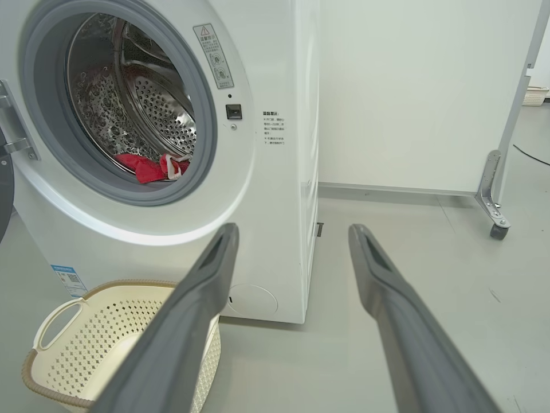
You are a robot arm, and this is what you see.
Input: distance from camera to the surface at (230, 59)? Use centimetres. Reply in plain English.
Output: From the viewpoint of this photo, the surface at (230, 59) is 35.5 cm away.
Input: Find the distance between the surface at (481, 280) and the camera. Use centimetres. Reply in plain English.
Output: The distance between the camera and the surface at (481, 280) comes out to 70.3 cm.
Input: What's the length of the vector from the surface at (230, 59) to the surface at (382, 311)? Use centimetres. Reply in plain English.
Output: A straight line from the surface at (230, 59) to the surface at (382, 311) would be 36.2 cm long.
